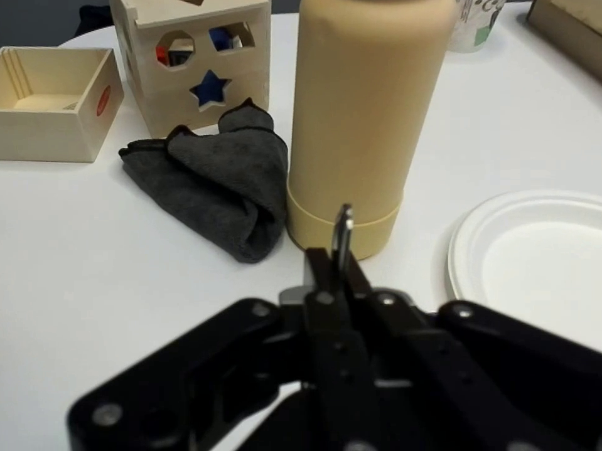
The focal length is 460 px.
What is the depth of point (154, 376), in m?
0.10
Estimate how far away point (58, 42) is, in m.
1.79
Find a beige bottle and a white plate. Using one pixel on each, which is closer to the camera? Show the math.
Beige bottle: at (371, 41), depth ≈ 24.8 cm
White plate: at (544, 248), depth ≈ 39.0 cm
Comparison: 24.8 < 39.0
Closer to the camera: beige bottle
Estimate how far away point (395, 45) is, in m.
0.25
